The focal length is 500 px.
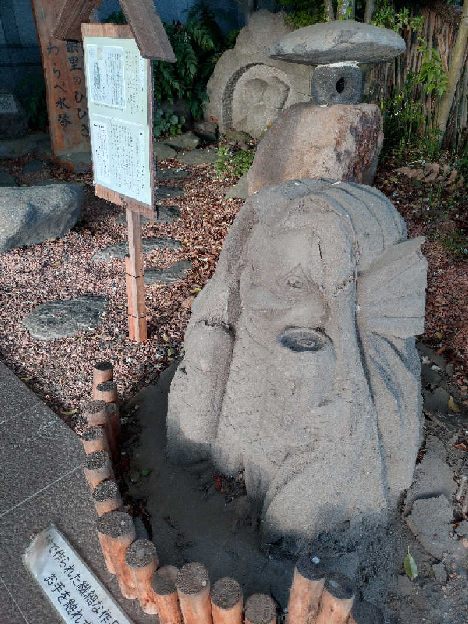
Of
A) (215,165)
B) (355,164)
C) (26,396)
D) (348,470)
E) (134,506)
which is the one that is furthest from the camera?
(215,165)

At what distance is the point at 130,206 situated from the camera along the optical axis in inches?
124

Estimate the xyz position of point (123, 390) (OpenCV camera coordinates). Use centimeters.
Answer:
(-72, 51, 327)

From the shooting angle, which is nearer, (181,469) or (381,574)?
(381,574)

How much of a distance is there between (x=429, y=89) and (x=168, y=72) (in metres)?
4.33

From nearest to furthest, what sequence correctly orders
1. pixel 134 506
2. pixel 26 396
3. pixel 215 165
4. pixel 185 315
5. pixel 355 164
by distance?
pixel 134 506, pixel 26 396, pixel 185 315, pixel 355 164, pixel 215 165

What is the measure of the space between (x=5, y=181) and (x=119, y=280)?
3.61 meters

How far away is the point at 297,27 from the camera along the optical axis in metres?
7.40

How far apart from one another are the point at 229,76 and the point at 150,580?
811 cm

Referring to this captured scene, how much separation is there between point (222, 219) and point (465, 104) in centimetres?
351

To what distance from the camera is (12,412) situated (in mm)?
3084

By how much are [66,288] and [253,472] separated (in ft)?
9.94

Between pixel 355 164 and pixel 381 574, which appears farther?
pixel 355 164

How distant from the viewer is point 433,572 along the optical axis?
2.08 metres

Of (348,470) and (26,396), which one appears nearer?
(348,470)

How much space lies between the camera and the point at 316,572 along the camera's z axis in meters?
1.55

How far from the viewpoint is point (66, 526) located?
237 centimetres

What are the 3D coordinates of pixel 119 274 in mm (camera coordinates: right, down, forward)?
(-1099, -357, 4789)

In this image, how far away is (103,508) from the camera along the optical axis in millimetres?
1956

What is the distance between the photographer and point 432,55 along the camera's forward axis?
20.2ft

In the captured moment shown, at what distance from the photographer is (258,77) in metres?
8.10

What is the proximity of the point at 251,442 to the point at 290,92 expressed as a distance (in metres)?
7.06

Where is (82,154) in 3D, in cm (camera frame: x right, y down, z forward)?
(-231, -239, 757)
